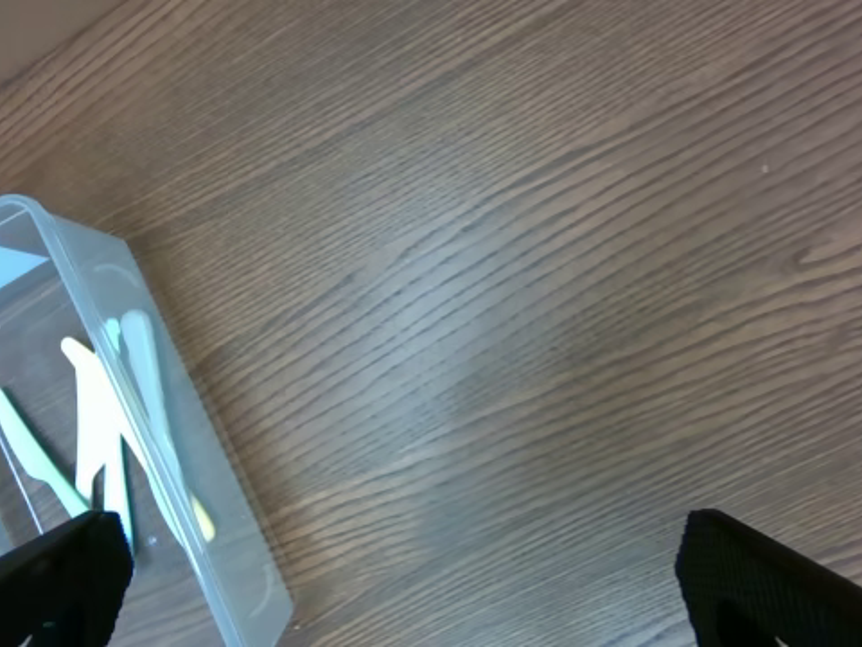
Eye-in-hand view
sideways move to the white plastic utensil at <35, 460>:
Left: 0.267 metres.
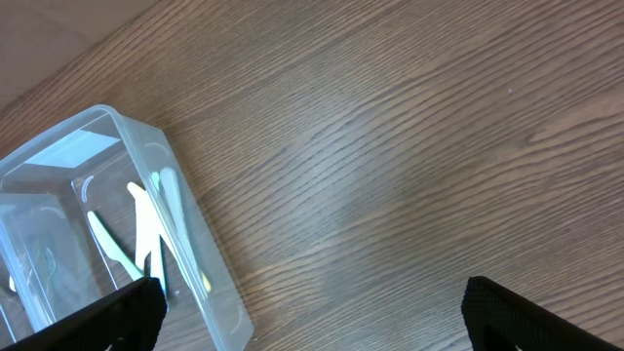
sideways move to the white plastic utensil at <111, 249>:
Left: 0.269 metres.
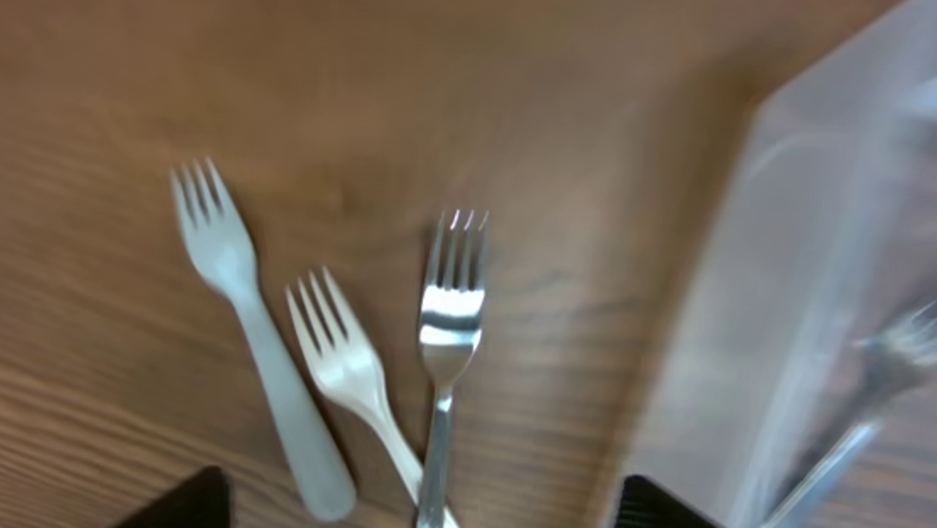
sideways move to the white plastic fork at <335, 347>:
Left: 0.039 metres.
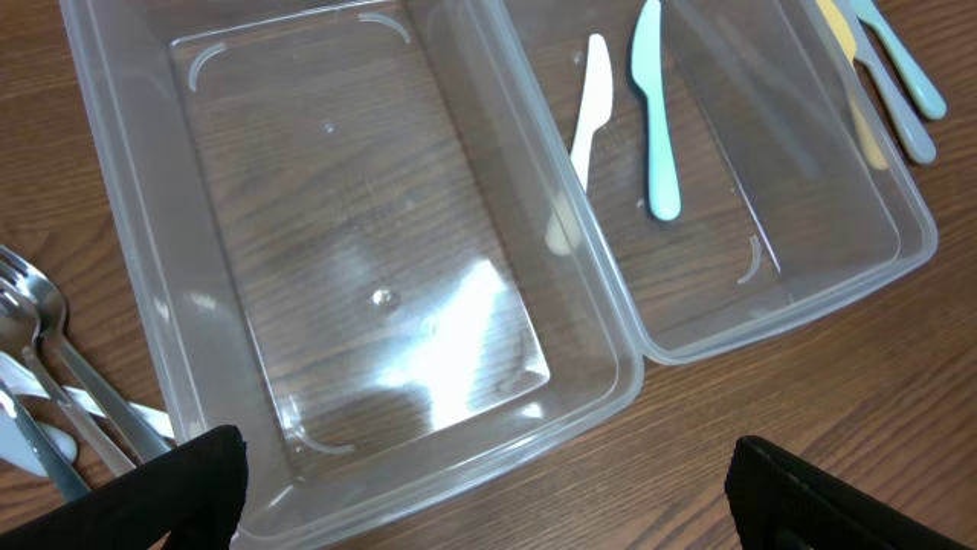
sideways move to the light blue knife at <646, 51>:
Right: 0.115 metres.
